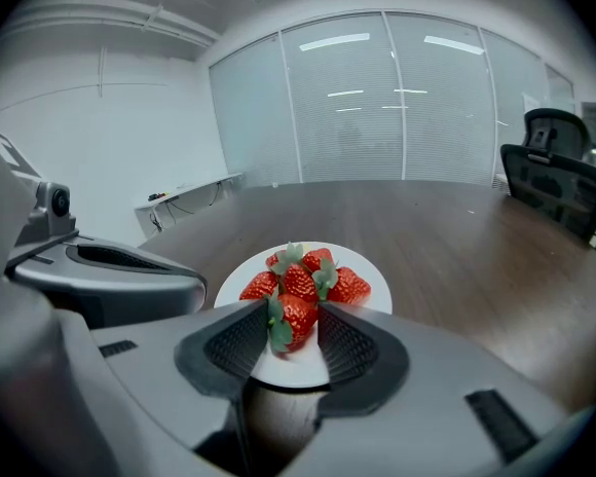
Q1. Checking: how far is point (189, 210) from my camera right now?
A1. About 153 cm from the camera.

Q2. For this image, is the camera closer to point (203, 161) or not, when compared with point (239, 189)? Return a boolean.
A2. true

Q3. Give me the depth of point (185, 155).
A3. Estimated at 150 cm.

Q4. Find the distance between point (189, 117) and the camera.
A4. Close to 138 cm.

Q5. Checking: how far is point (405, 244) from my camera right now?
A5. 19 cm.

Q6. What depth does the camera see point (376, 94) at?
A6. Roughly 99 cm.

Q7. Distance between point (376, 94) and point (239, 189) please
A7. 201 cm

